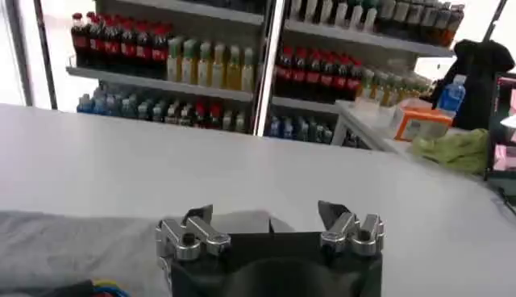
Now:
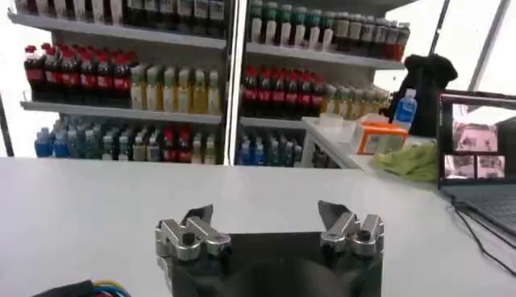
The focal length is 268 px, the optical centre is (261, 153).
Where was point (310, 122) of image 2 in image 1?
[344, 105]
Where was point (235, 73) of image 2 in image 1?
[270, 50]
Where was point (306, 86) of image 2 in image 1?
[343, 69]
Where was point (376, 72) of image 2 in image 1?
[419, 59]
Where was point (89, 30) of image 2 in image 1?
[131, 0]
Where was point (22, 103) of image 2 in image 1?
[67, 68]
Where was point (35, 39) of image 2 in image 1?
[82, 8]
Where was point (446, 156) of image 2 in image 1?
[497, 146]
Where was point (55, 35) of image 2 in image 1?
[99, 5]
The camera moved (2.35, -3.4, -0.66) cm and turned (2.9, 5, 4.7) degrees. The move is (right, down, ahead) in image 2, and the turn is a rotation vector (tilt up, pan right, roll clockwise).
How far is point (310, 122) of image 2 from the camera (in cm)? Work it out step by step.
Match in image 1: (344, 105)
Lens distortion: small
Corrected for the turn = (344, 105) rotated by (-2.9, -5, -4.7) degrees = (315, 114)
Parallax in y = 114 - 122 = -8 px, too small to triangulate
Estimated depth ≈ 119.0 cm
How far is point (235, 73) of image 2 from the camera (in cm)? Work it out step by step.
Match in image 1: (270, 50)
Lens distortion: small
Corrected for the turn = (270, 50) rotated by (-2.9, -5, -4.7) degrees = (239, 66)
Parallax in y = 66 - 73 = -7 px, too small to triangulate
Estimated depth ≈ 114.7 cm
